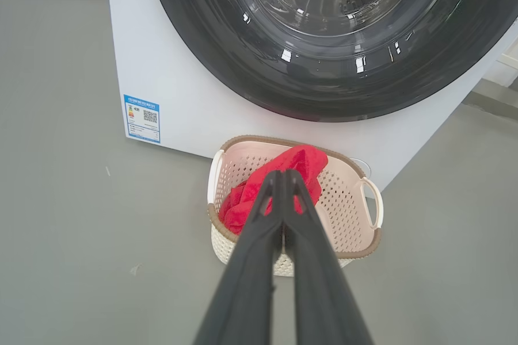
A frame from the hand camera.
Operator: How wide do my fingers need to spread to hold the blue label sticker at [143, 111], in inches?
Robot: Approximately 2.7in.
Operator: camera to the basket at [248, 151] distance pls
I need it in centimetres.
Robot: Depth: 56.6cm.
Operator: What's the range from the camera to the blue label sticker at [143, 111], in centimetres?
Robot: Depth: 56.3cm.
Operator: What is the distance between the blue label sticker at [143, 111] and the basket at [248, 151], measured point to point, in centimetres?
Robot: It comes to 23.1cm.
